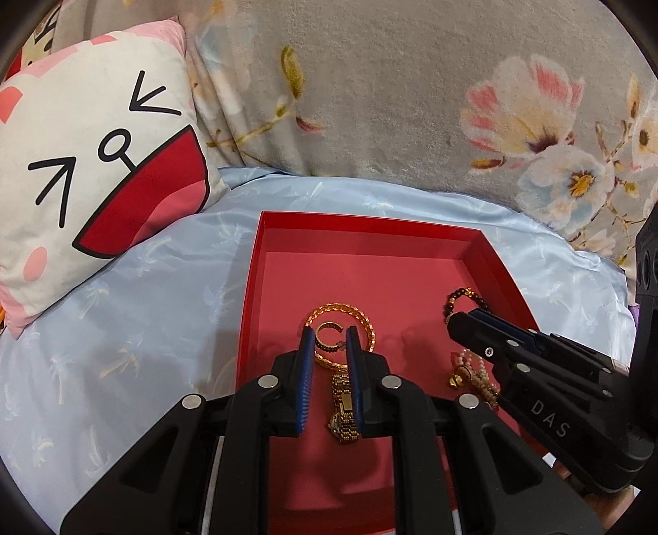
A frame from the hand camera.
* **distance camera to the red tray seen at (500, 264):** 0.222 m
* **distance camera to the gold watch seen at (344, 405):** 0.148 m
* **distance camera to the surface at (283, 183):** 0.321 m
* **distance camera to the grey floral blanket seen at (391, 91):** 0.245 m
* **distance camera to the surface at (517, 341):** 0.102 m
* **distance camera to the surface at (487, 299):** 0.237 m
